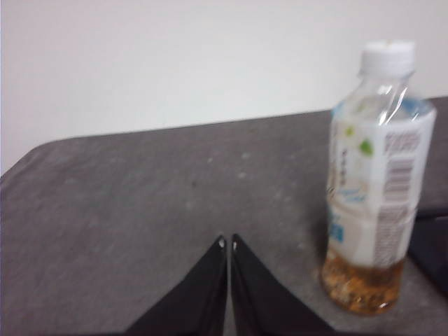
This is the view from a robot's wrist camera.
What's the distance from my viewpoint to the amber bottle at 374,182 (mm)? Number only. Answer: 211
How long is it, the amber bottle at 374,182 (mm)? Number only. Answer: 208
